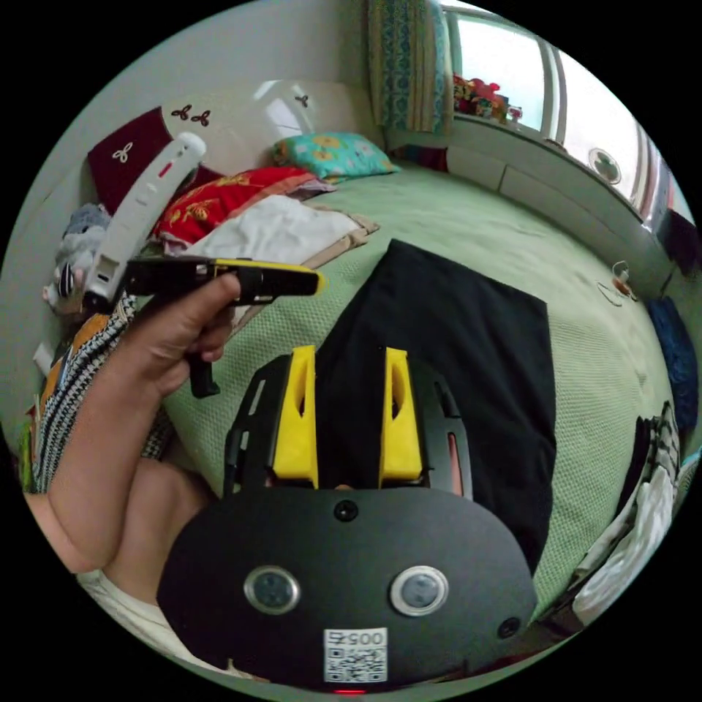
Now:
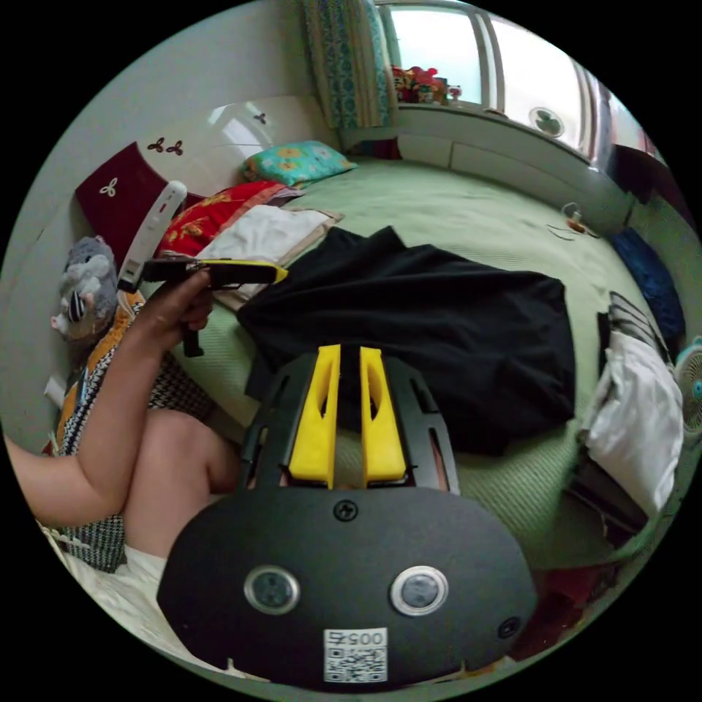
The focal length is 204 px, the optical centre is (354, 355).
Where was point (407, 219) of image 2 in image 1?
[457, 248]
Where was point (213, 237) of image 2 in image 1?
[217, 224]
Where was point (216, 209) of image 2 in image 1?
[229, 191]
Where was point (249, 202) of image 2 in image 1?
[270, 189]
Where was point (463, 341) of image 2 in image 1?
[507, 465]
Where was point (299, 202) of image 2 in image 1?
[327, 199]
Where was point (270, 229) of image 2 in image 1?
[281, 229]
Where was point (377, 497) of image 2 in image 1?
on the gripper
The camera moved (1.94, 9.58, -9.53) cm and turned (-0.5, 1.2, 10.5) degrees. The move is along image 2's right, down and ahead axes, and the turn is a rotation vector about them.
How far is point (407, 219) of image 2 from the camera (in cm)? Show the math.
Match in image 1: (457, 248)
Lens distortion: too large to triangulate
Estimated depth ≈ 44.5 cm
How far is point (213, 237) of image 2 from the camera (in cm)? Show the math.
Match in image 1: (217, 224)
Lens distortion: too large to triangulate
Estimated depth ≈ 49.1 cm
